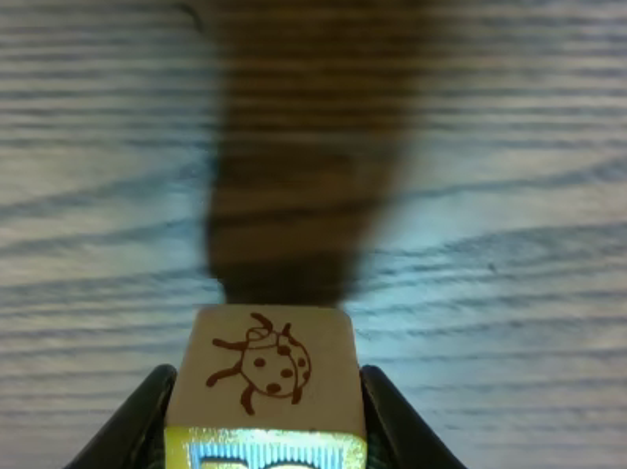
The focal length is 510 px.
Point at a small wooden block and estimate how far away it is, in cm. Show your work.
Position in the image: (265, 422)
Edge pixels: (170, 398), (361, 398)
Span in the image = 361 − 170 = 191 px
True span ≈ 3.0 cm
Distance from the camera = focal length × true span / span in the image = 510 × 3.0 / 191 = 8.0 cm
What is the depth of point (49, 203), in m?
0.104
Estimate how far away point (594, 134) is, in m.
0.084
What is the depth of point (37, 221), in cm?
10.6
